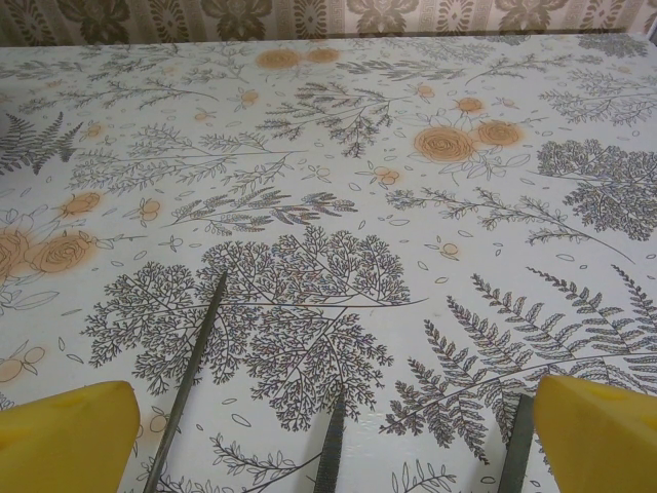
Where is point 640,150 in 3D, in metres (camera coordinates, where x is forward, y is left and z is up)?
(0.262, -0.204, 0.063)

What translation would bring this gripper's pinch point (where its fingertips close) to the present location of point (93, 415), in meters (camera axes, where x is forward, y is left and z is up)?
(-0.015, 0.048, 0.002)

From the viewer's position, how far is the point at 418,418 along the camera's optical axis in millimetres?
158

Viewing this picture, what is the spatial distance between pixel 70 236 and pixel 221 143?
112 mm

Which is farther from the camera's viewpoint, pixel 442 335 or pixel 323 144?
pixel 323 144

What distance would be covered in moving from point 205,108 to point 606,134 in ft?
0.96

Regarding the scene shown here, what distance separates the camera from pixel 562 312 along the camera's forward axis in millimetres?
186

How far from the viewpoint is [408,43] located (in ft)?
1.23

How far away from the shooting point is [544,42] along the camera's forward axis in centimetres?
36.7

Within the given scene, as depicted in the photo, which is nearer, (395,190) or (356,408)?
(356,408)

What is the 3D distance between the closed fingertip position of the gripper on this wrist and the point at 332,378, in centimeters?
7.9

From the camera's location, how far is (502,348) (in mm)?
175

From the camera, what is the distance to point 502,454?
5.85 inches

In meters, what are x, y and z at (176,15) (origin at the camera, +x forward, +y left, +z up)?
(0.393, 0.154, 0.228)

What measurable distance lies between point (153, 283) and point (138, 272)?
1.2cm

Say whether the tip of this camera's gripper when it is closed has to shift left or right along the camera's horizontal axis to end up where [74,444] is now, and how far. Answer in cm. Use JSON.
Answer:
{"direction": "left", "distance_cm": 4.8}

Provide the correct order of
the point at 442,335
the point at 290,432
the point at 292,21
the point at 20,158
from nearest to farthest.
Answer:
the point at 290,432 < the point at 442,335 < the point at 20,158 < the point at 292,21

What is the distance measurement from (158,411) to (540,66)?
37.7 cm

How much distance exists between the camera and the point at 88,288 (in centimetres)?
20.3

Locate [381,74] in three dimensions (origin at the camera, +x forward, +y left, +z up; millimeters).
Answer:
(336, -42, 144)

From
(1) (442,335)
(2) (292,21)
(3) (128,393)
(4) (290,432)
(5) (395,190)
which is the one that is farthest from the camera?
(2) (292,21)

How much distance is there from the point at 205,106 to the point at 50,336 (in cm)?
20.0

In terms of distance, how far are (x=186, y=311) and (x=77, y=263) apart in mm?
73

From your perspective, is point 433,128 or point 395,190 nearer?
point 395,190

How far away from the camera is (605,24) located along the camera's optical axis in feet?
1.29

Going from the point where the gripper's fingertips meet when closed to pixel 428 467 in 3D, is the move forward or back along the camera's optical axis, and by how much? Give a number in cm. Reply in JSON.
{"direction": "forward", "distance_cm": 5.3}

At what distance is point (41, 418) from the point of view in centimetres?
7.2
